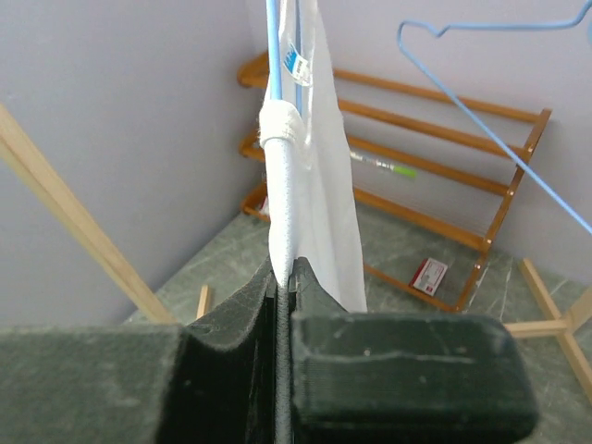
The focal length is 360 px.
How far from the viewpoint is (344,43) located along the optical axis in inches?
23.76

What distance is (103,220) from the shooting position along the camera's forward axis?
589mm

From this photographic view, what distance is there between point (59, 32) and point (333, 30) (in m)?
0.39

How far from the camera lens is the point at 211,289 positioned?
69.9cm

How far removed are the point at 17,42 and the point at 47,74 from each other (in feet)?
0.14

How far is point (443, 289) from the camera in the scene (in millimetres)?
650

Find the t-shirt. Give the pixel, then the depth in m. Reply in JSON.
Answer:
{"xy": [319, 176], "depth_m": 0.162}

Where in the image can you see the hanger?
(274,55)

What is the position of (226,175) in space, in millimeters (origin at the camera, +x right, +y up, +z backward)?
(-166, 95, -785)

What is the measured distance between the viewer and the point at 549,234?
612mm

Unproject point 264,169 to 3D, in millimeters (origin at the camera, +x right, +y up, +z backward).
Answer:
(-95, 121, -885)

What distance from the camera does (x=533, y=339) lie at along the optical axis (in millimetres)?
575

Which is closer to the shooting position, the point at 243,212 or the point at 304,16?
the point at 304,16

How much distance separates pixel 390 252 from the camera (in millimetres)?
719

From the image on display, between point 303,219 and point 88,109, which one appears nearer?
point 303,219

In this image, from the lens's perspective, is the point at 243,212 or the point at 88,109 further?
the point at 243,212

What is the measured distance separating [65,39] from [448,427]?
575 millimetres

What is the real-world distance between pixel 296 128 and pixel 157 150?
1.836ft

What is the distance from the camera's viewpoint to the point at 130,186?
60.7 cm
